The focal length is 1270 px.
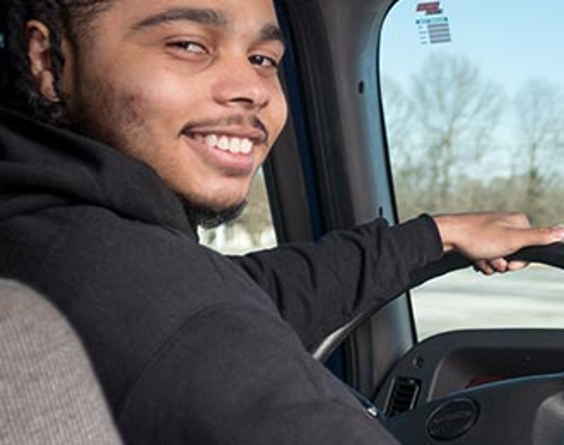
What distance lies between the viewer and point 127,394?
1152 millimetres

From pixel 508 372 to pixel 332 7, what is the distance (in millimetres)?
992

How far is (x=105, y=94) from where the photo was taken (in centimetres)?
166

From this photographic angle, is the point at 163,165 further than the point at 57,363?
Yes

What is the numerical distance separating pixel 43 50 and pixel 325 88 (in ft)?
5.19

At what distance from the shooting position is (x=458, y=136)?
3.39 metres

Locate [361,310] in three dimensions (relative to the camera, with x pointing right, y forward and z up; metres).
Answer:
(0.14, 2.30, -0.16)

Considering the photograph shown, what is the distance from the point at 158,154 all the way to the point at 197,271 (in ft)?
1.53

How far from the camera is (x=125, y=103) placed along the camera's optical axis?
5.43 ft

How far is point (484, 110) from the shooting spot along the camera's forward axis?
132 inches

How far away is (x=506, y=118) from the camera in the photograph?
3.39m

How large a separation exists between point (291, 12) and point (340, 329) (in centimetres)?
114

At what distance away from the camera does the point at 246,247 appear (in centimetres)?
327

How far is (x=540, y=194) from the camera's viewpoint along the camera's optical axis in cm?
343

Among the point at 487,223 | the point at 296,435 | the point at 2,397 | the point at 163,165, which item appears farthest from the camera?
the point at 487,223

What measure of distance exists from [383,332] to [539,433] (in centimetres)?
141

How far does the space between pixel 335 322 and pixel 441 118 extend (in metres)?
1.25

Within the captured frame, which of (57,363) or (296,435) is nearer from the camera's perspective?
(57,363)

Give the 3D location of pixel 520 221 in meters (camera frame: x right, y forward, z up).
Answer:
(0.43, 2.28, 0.00)

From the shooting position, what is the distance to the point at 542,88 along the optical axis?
334 centimetres

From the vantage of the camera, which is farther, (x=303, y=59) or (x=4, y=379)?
(x=303, y=59)

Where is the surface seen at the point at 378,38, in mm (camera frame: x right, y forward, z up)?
(252, 3311, 479)

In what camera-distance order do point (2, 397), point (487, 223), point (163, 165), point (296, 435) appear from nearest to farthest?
point (2, 397)
point (296, 435)
point (163, 165)
point (487, 223)
